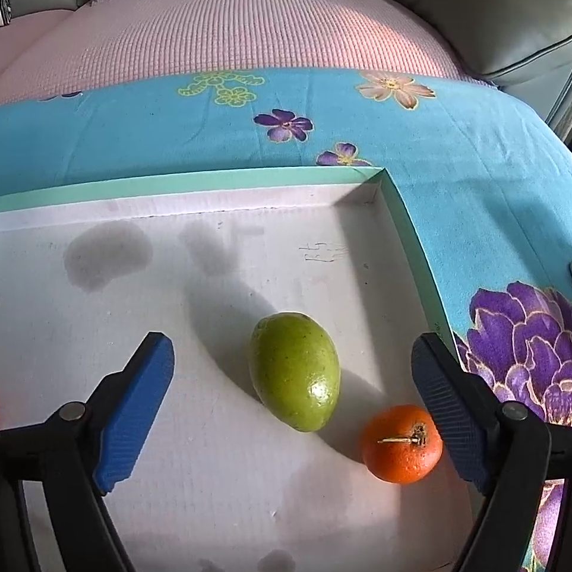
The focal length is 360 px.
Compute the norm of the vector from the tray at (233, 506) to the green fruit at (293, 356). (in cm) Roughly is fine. Around 8 centimetres.
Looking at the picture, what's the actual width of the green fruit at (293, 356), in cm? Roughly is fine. Maybe 4 centimetres.
